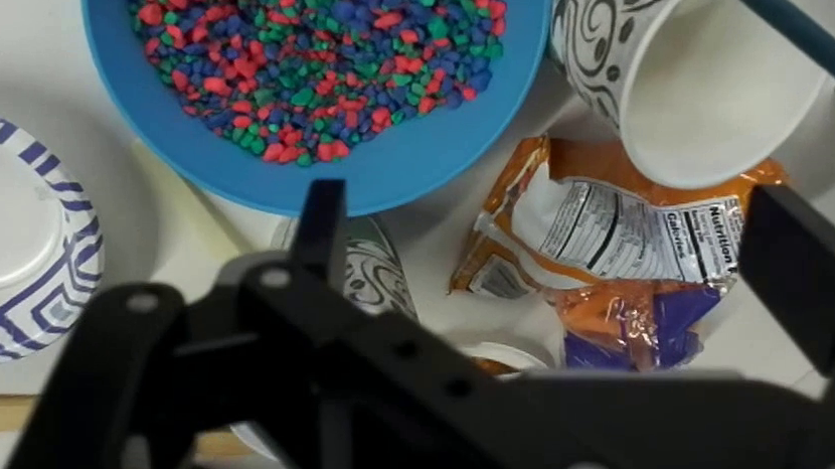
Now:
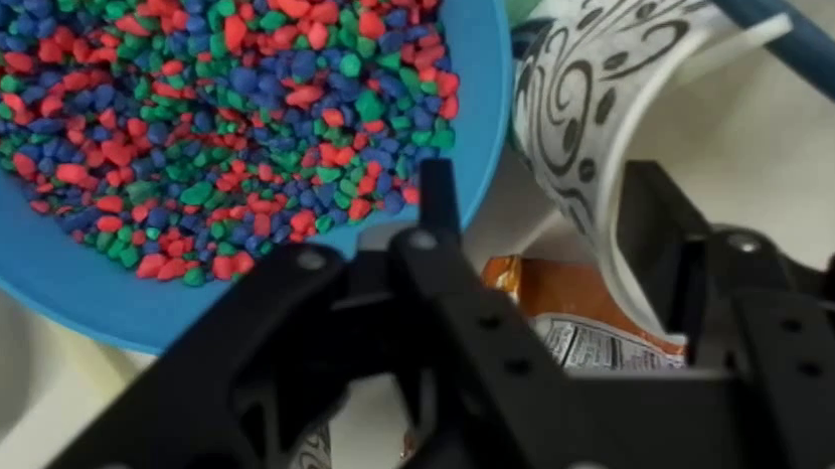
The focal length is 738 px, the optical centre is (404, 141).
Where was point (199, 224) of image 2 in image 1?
[305, 120]
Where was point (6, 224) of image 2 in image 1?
[172, 124]
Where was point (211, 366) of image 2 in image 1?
on the gripper
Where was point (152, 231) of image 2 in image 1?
[273, 126]
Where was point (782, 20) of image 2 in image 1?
out of view
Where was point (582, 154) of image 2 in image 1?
[609, 62]
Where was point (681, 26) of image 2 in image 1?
out of view
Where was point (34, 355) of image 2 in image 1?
[162, 228]
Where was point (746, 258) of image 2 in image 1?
on the gripper
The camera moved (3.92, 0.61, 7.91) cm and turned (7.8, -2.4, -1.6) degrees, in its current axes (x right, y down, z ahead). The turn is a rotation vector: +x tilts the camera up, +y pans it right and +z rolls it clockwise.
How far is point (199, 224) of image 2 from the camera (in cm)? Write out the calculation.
In image 1: (305, 120)
Lens distortion: small
With the camera's turn undone = (305, 120) rotated by (-7.8, 2.4, 1.6) degrees = (335, 218)
Parallax in x = 335 - 199 = 136 px
Pixels from centre = 335 - 404 = -69 px
Depth = (focal length × move right - pixels from centre × move ahead) / parallax = (738 × 3.92 - (-69) × 7.91) / 136 = (2892.96 - (-545.79)) / 136 = 3438.75 / 136 = 25.3 cm
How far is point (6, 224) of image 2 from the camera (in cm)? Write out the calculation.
In image 1: (172, 124)
Lens distortion: small
With the camera's turn undone = (172, 124) rotated by (-7.8, 2.4, 1.6) degrees = (204, 218)
Parallax in x = 204 - 6 = 198 px
Pixels from centre = 204 - 404 = -200 px
Depth = (focal length × move right - pixels from centre × move ahead) / parallax = (738 × 3.92 - (-200) × 7.91) / 198 = (2892.96 - (-1582)) / 198 = 4474.96 / 198 = 22.6 cm
